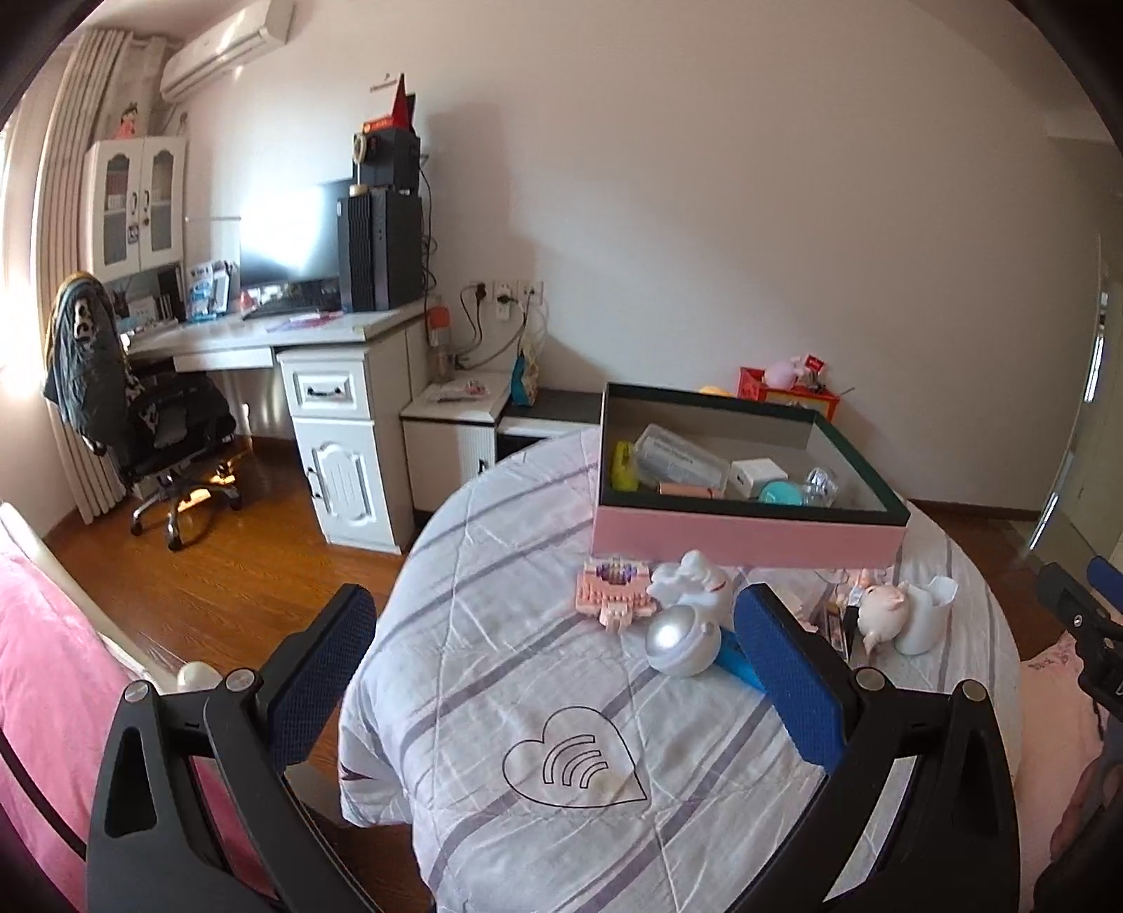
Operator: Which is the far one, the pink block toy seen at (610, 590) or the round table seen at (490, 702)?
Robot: The pink block toy.
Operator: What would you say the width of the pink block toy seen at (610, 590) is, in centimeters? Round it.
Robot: 5 centimeters.
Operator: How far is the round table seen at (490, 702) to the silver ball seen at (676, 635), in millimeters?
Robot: 107 millimeters.
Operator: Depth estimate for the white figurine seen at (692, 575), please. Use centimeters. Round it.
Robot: 23 centimeters.
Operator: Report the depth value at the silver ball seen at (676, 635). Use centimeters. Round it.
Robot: 21 centimeters.
